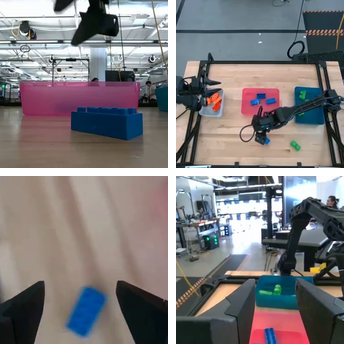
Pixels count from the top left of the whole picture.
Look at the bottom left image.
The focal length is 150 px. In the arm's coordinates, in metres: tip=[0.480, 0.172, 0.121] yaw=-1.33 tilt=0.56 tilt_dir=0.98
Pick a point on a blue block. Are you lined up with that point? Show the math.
Blue block: pixel (86, 309)
Spot straight below the gripper: (104, 277)
Error right in the image ≈ -0.020 m
Error up in the image ≈ -0.040 m
Image right, in the arm's axes = (cos(yaw), sin(yaw)) = (cos(-1.33), sin(-1.33)) = (0.238, -0.971)
Image up, in the arm's axes = (-sin(yaw), cos(yaw)) = (0.971, 0.238)
Move = error right × image right + error up × image up = -0.020 × (0.238, -0.971) + (-0.040) × (0.971, 0.238) = (-0.044, 0.010) m
Target = tip + move = (0.480, 0.172) + (-0.044, 0.010) = (0.436, 0.182) m
Length of the move = √((-0.044)² + 0.010²) = 0.045 m
Lined up (within 0.02 m)? 0.045 ≥ 0.02, so no
